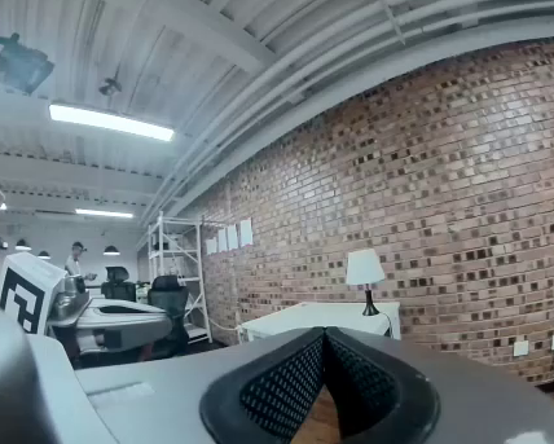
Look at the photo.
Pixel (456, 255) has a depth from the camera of 31.5 inches.
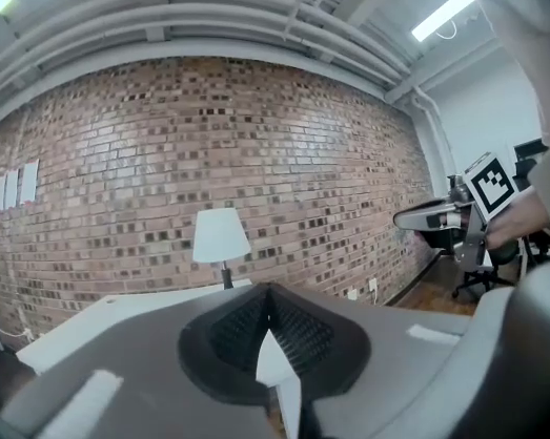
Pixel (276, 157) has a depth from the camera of 37.8 inches.
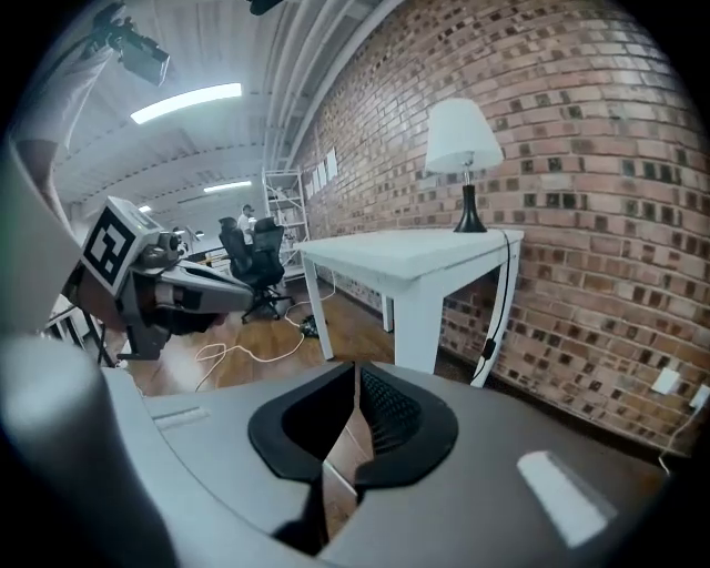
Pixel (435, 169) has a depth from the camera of 16.3 inches.
